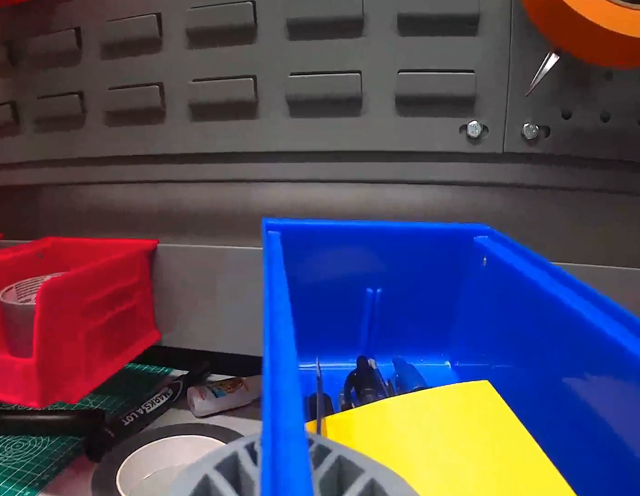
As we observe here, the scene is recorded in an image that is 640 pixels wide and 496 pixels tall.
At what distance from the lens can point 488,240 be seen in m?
0.21

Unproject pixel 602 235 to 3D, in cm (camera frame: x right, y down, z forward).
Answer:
(20.2, -1.2, 31.4)

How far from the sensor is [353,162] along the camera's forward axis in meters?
0.32

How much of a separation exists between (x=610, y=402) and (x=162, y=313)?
0.962ft

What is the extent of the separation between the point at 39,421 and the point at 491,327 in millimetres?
350

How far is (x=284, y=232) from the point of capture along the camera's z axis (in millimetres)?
204

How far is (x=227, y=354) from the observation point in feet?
1.44

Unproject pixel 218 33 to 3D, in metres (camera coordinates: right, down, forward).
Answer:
(-0.070, -0.153, 0.318)

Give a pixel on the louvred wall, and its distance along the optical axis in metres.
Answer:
(283, 20), 0.311 metres

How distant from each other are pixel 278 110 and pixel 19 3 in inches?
9.79

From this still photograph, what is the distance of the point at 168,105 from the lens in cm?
33.5

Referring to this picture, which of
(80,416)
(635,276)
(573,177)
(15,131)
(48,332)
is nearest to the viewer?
(48,332)

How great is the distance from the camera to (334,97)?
0.31 metres

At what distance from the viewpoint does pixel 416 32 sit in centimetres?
29.7

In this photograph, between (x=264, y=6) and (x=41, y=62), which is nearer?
(x=264, y=6)

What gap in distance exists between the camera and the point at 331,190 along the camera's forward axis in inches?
13.71

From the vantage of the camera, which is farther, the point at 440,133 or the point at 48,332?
the point at 440,133

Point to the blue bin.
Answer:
(537, 368)

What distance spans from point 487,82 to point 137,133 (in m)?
0.25
